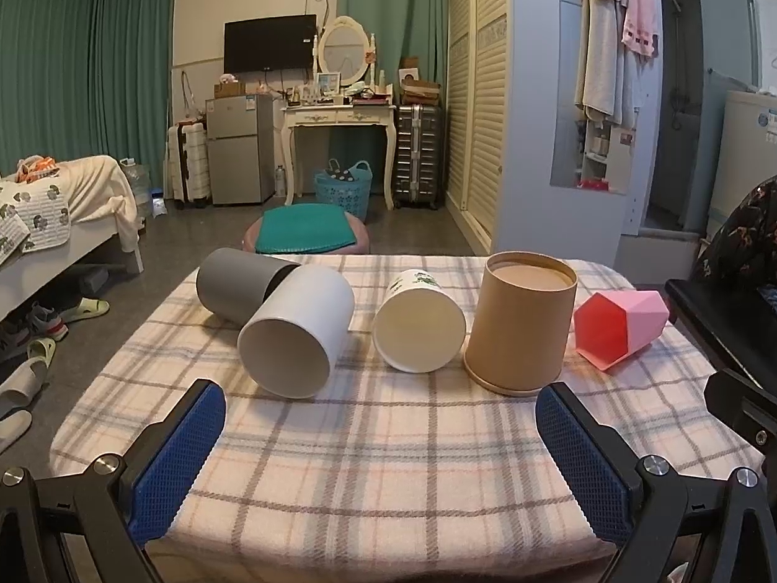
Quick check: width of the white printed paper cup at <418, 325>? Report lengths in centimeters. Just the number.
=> 7.1
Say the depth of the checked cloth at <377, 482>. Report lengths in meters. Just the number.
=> 0.204
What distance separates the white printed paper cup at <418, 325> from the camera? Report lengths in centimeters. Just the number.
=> 28.7
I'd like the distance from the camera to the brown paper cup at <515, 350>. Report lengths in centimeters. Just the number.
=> 26.0
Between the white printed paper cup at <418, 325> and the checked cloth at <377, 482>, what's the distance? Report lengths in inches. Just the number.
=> 4.8
